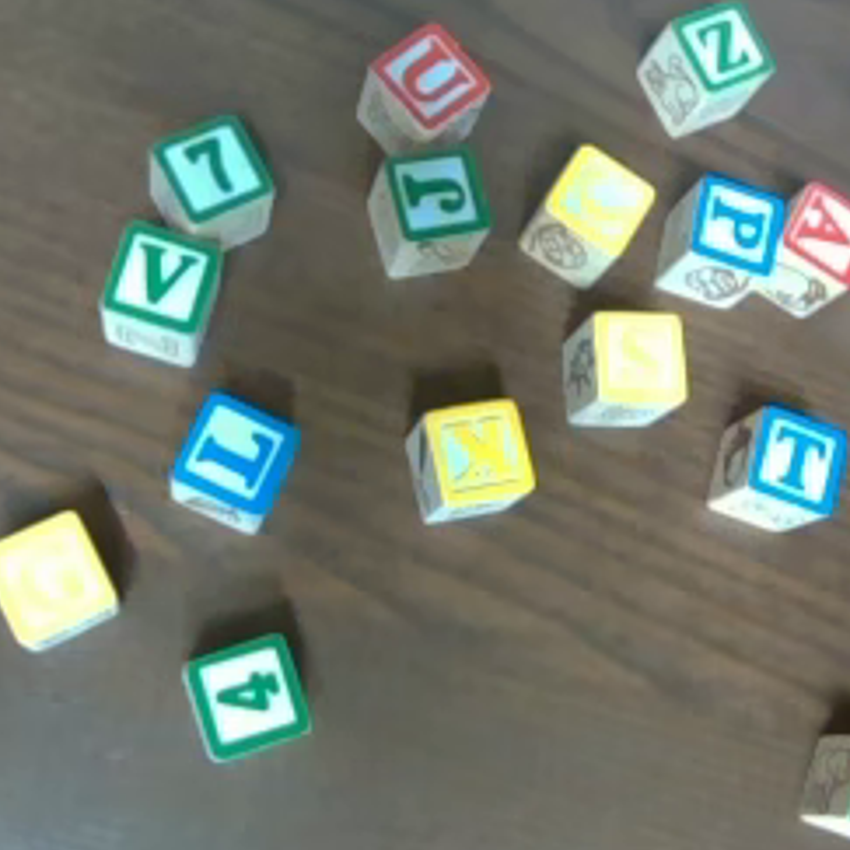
Pushing the yellow block near column 603, row 197 over toward the yellow cube near column 43, row 564: left or right, camera view?
Answer:
left
Which side of the yellow block near column 603, row 197, right or left, should a spoon go if it must sit between the yellow block near column 603, row 197 and the yellow cube near column 43, row 564 in the picture?
Answer:
left
